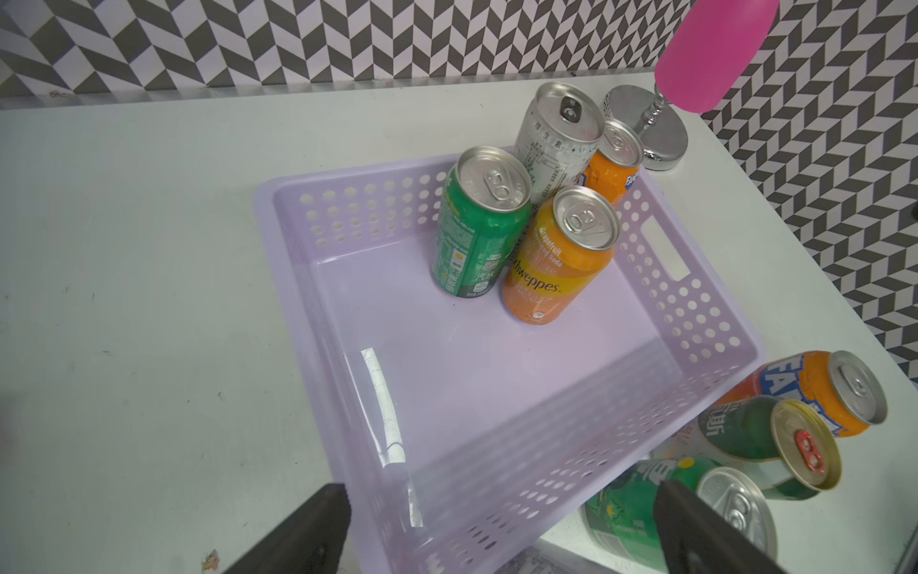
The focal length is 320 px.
- Is the outer green can seen at <626, 507> to the right of the gripper?
(A) No
(B) Yes
- (B) Yes
- is the basket seen at <497, 397> farther than 0.1 m from the gripper fingertips, measured straight-line?
(A) Yes
(B) No
- (A) Yes
- Ignoring left and right, is the basket seen at <497, 397> up or down from the outer green can seen at <626, 507> in the picture?
(A) down
(B) up
- (B) up
